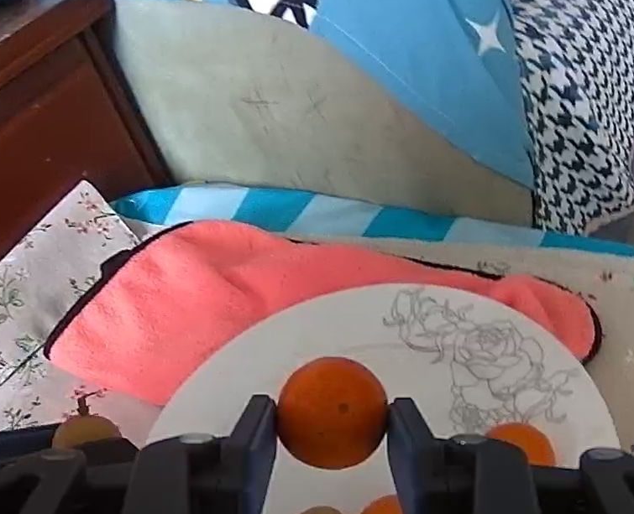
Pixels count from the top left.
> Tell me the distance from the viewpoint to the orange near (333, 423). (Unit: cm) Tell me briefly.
Looks like 13.6 cm.
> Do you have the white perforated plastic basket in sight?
No
